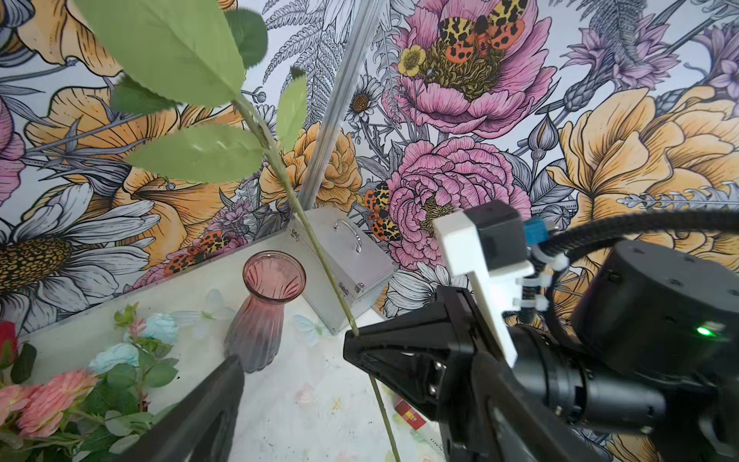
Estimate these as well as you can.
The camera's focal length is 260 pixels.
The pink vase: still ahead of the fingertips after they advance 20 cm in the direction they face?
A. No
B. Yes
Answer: B
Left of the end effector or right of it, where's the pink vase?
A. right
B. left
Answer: B
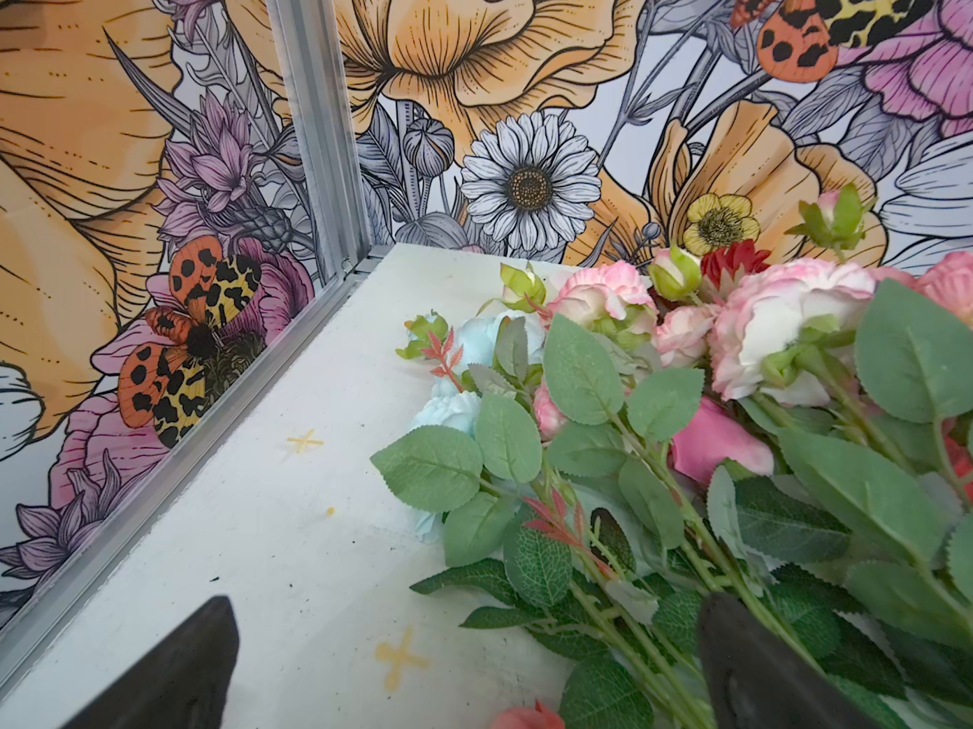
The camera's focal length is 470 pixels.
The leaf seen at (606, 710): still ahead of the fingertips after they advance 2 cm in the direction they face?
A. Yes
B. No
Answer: A
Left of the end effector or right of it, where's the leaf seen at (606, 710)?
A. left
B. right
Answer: B
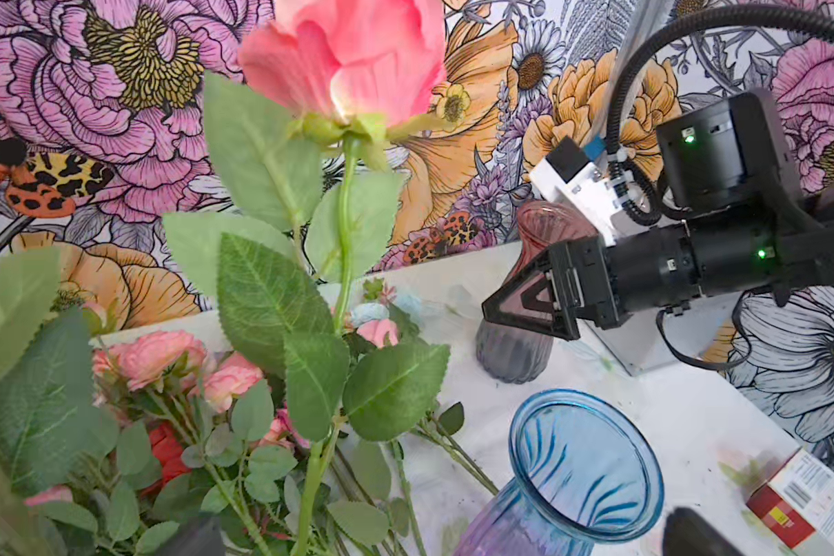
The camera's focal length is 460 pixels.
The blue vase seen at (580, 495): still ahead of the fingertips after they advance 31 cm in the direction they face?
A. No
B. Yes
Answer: A
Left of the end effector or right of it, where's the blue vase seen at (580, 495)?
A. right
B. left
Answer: A
